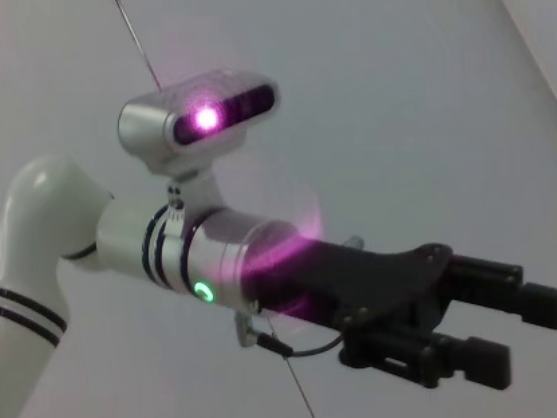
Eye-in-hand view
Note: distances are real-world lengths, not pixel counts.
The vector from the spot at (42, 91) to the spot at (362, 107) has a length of 33.1 cm.
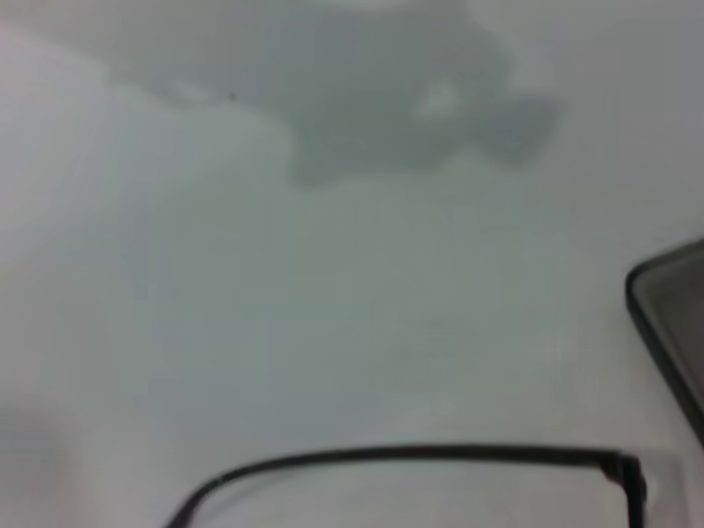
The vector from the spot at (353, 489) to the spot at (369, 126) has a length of 13.4 cm.
